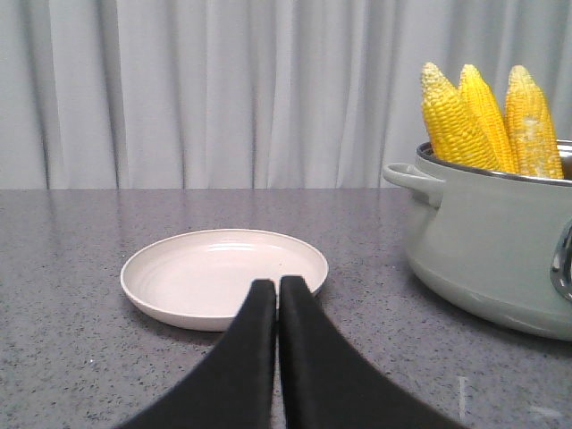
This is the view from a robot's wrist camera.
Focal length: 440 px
**If the white plate at x=189, y=281 must leave the photo by the nearest side, which way does it travel, right or left? Answer in JSON.**
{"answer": "left"}

**If the image were rotated 180 degrees, which side would the pot at x=489, y=237 be on, right or left? Answer in JSON.**
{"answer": "left"}

**If the image centre were the origin and the x-axis pointed left, would the white plate at x=189, y=281's x value be positive or negative? Answer in JSON.**
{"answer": "positive"}

